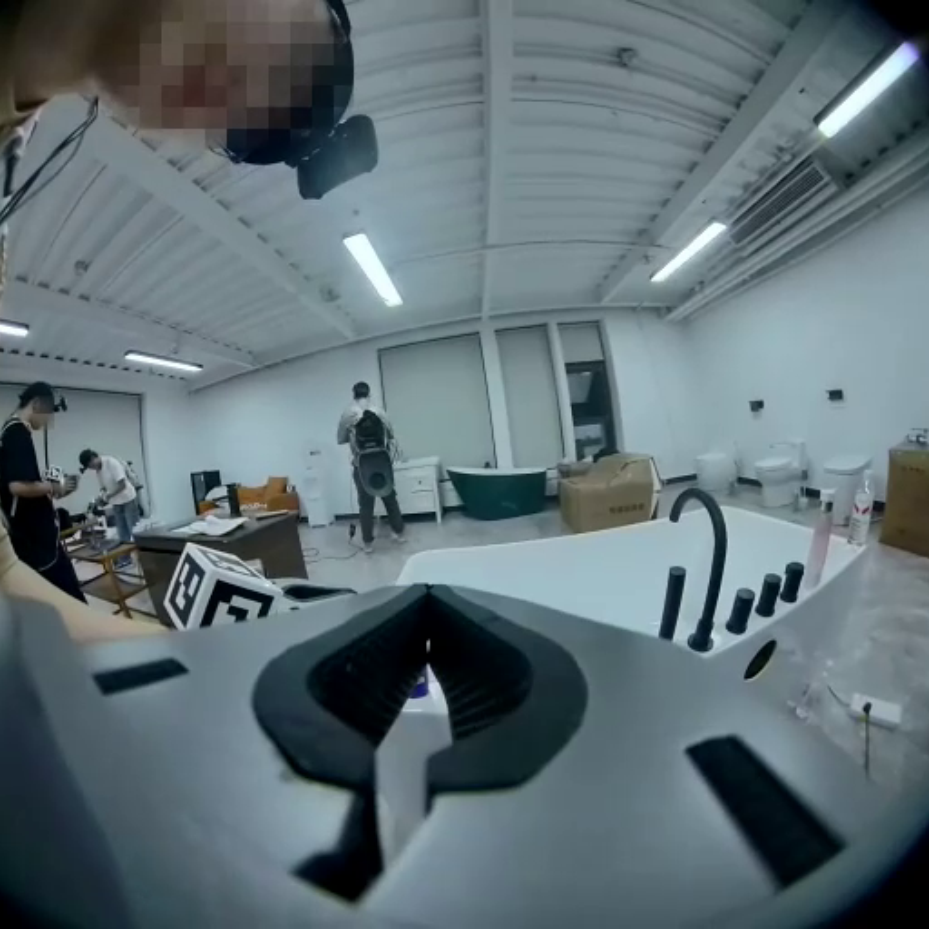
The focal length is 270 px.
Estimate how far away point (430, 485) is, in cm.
342.5
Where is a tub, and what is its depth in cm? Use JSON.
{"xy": [490, 492], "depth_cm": 314.2}
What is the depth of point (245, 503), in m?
4.025
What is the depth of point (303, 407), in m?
4.132
